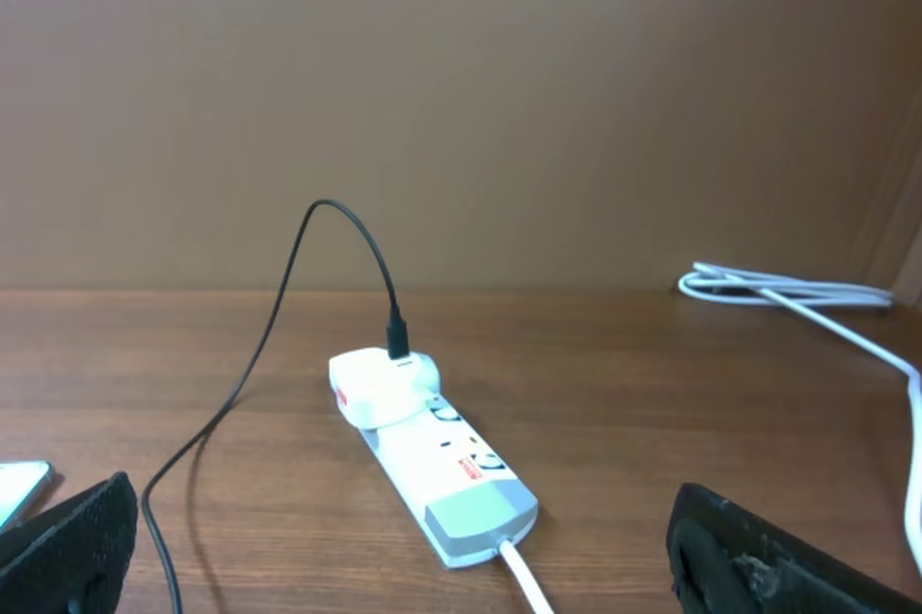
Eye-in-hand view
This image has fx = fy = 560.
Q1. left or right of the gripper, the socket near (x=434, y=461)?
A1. Right

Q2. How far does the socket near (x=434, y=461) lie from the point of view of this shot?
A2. 34.6 cm

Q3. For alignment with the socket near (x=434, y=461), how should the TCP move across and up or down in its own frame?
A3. Right: 1.9 cm / down: 16.1 cm

